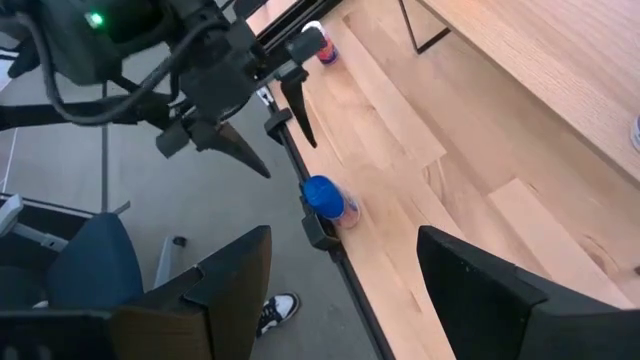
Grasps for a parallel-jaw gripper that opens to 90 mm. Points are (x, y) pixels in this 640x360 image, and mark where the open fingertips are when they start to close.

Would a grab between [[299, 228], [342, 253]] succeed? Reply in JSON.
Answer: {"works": true}

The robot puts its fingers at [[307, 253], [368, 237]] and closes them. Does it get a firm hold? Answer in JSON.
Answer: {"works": false, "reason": "misses"}

